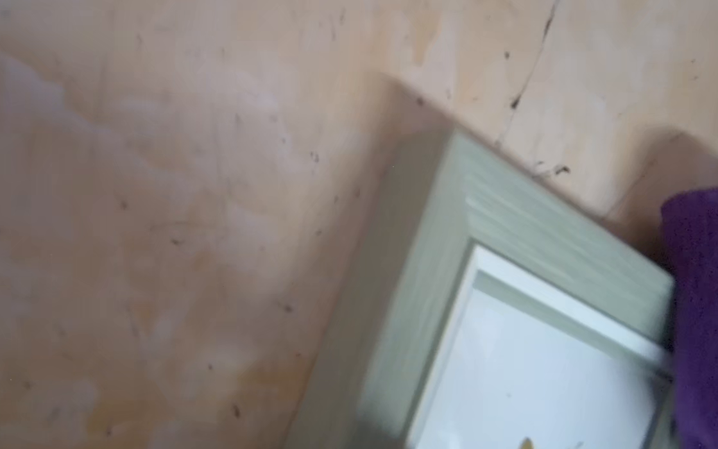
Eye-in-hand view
Between the spot at pixel <545, 19> and the spot at pixel <133, 190>, which is at greater depth?
spot at pixel <545, 19>

Estimate how far from the lens the spot at pixel <191, 431> is. Give it in centimetres.
8.6

Is the spot at pixel <654, 407> less than 10 cm away from where the picture was taken? Return a boolean.
False

